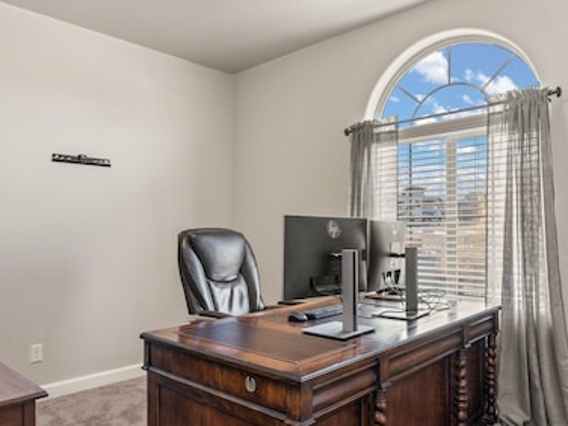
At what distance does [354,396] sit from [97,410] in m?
2.07

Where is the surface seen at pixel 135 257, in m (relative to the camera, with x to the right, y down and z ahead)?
(-1.19, 0.36, 3.69)

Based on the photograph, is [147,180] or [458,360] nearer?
[458,360]

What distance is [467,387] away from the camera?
2424 millimetres

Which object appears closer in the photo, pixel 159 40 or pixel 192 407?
pixel 192 407

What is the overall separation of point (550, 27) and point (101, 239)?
316cm

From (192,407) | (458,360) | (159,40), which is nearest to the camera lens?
(192,407)

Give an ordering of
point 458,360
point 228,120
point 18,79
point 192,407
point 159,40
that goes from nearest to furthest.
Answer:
point 192,407, point 458,360, point 18,79, point 159,40, point 228,120

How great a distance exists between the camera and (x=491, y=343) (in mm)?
2605

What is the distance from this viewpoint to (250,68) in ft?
14.4

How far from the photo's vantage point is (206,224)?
4.24m

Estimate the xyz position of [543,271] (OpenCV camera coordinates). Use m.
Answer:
(1.38, 0.32, 2.62)

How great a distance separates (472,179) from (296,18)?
161cm

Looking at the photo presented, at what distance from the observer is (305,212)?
3.92 m

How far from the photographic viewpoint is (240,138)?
14.7ft

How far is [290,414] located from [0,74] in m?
2.86

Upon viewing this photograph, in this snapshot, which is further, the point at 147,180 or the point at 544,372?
the point at 147,180

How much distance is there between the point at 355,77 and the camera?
361 cm

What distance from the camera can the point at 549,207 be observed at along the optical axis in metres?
2.61

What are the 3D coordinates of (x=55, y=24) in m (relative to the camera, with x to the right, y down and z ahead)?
(-1.59, -1.30, 3.25)

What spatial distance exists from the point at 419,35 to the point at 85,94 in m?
2.36

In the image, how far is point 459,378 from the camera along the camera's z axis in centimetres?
233

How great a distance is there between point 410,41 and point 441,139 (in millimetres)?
702
